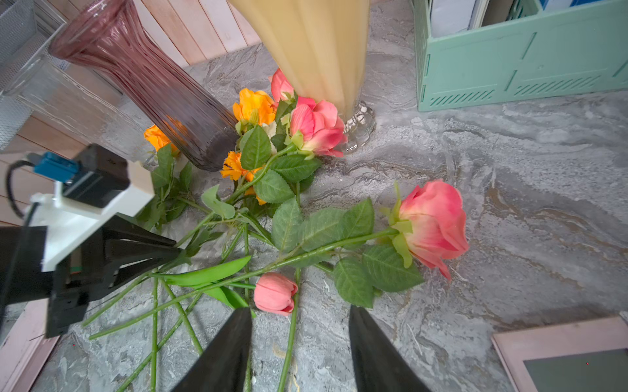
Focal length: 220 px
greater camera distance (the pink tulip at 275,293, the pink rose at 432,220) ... the pink tulip
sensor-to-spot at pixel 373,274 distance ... 187 mm
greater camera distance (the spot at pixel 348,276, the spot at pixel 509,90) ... the spot at pixel 509,90
